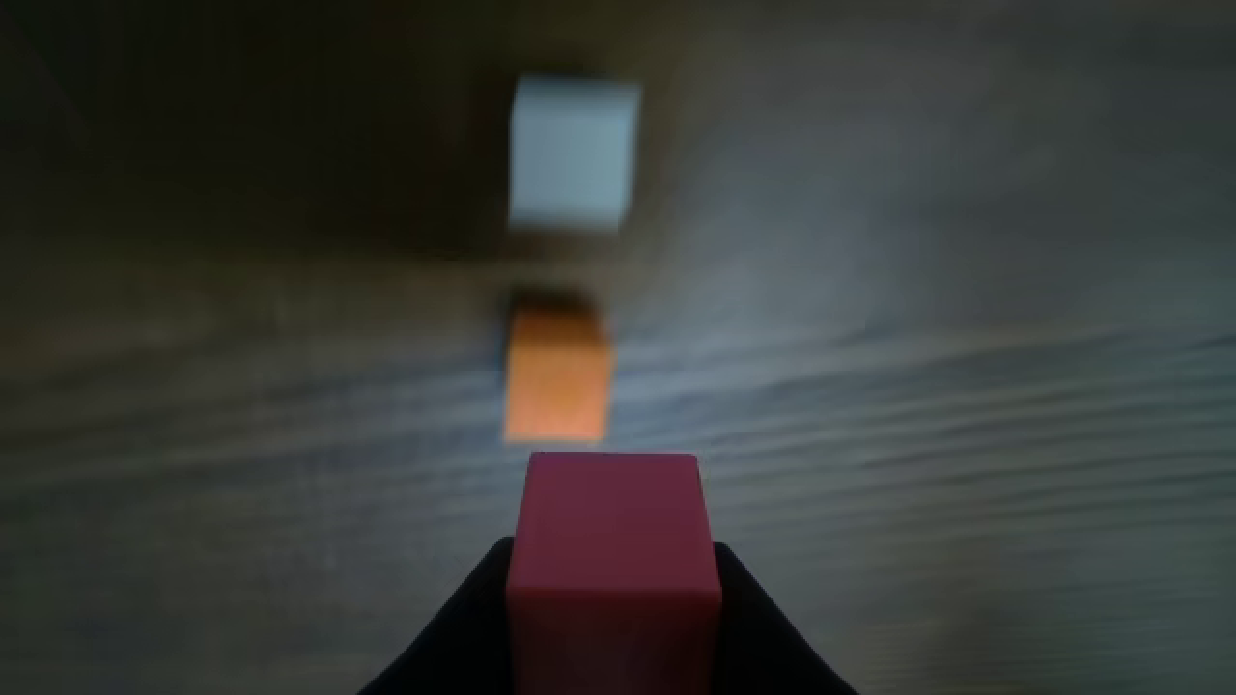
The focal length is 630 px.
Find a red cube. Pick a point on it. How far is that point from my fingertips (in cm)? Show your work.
Where the fingertips would meet: at (605, 580), depth: about 9.6 cm
Red cube: at (611, 582), depth: about 7.8 cm
Forward = object depth - fingertip depth = 7.8 - 9.6 = -1.8 cm
Right of the fingertips: about 0.1 cm
Down from the fingertips: about -0.7 cm
Straight-line distance = sqrt(forward^2 + right^2 + down^2) = sqrt((-1.8)^2 + 0.1^2 + (-0.7)^2) = 1.9 cm
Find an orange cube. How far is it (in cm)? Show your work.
Pixel: (561, 356)
Edge pixels: (557, 438), (561, 307)
Span in the image = sqrt((561 - 557)^2 + (438 - 307)^2) = 131 px
Actual span: about 3.6 cm
Depth = focal length * actual span / span in the image = 630 * 3.6 / 131 = 17.3 cm
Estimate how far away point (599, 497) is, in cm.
9.0
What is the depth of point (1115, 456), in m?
0.214
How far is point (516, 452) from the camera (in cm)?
18.9
